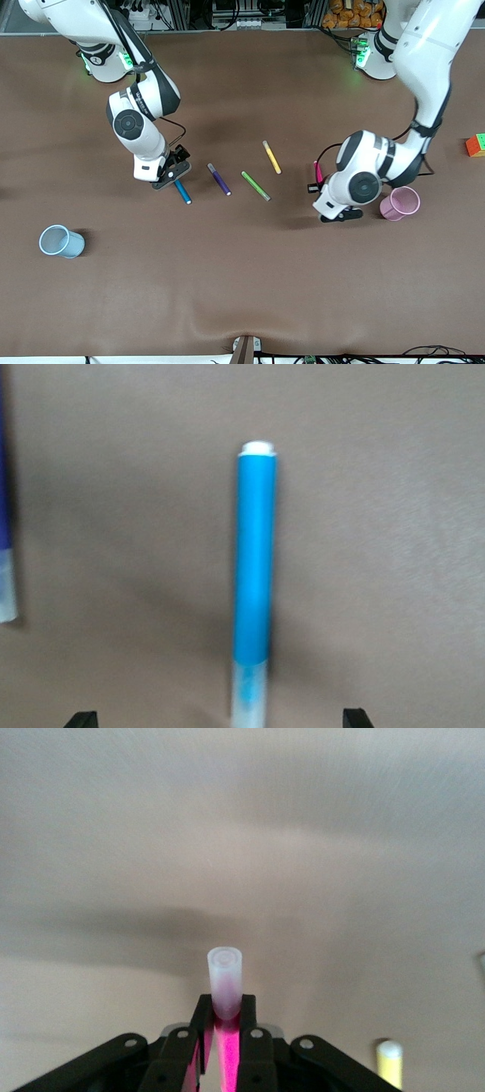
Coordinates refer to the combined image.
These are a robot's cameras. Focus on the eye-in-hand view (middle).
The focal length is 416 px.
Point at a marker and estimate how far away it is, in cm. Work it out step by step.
Pixel: (254, 584)
Edge pixels: (235, 588), (272, 589)
Size in pixels = sqrt((272 - 235)**2 + (589 - 588)**2) = 37 px
Actual size ~ 1.7 cm
Distance from the camera = focal length * actual size / size in pixels = 416 * 1.7 / 37 = 19.1 cm
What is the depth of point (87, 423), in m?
0.189
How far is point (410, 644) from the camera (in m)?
0.191
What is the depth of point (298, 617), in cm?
19.4
